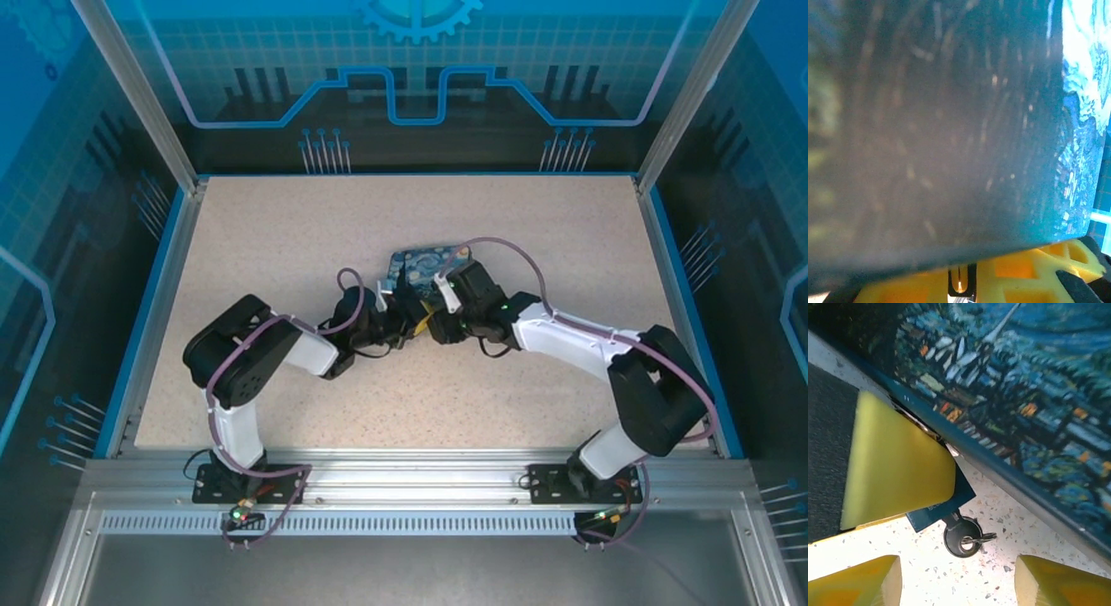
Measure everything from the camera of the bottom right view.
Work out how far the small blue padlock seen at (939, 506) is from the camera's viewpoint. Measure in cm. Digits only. 9.3
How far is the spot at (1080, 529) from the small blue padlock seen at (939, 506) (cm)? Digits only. 5.1
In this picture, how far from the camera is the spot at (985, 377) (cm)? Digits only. 7.1
